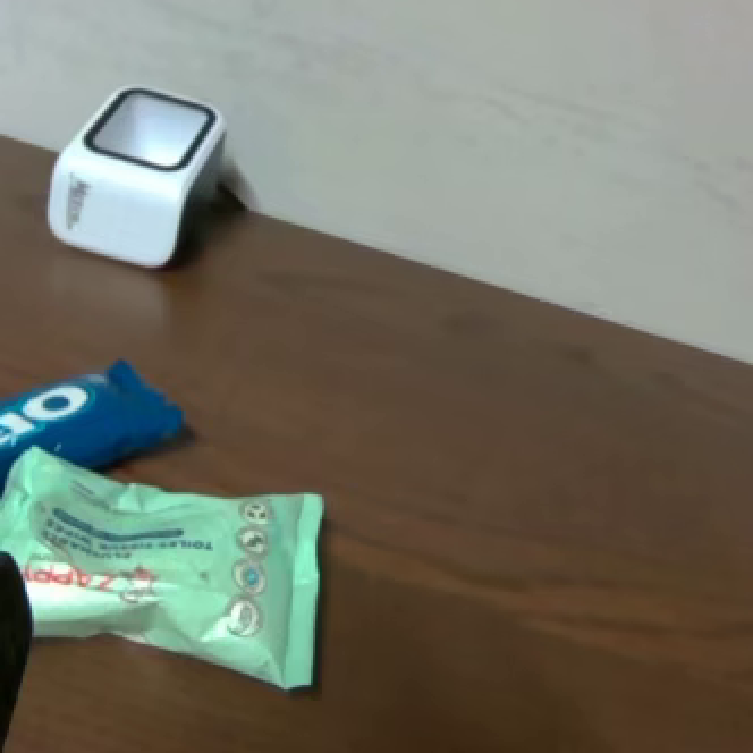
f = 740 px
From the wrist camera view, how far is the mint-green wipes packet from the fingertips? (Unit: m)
0.184
